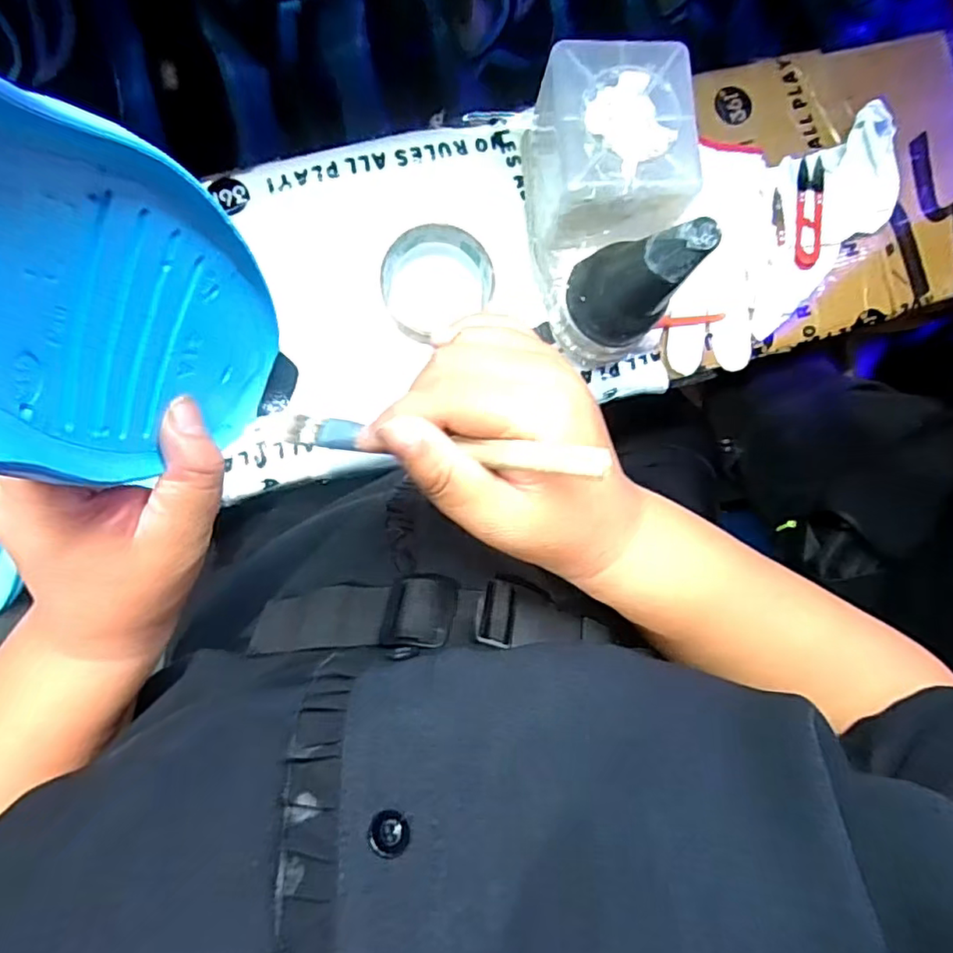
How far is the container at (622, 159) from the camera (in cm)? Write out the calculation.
Opposite edges: (606, 41), (606, 245)
Actual size ≈ 15.0 cm
Apparent size = 245 − 41 = 204 px
Focal length ≈ 590 px
Distance from the camera = focal length × actual size / apparent size = 590 × 15.0 / 204 = 43.4 cm
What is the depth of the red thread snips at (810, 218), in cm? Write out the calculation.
Opposite edges: (805, 157), (801, 270)
Actual size ≈ 9.6 cm
Apparent size = √((805 − 801)² + (270 − 157)²) = 113 px
Distance from the camera = focal length × actual size / apparent size = 590 × 9.6 / 113 = 50.1 cm
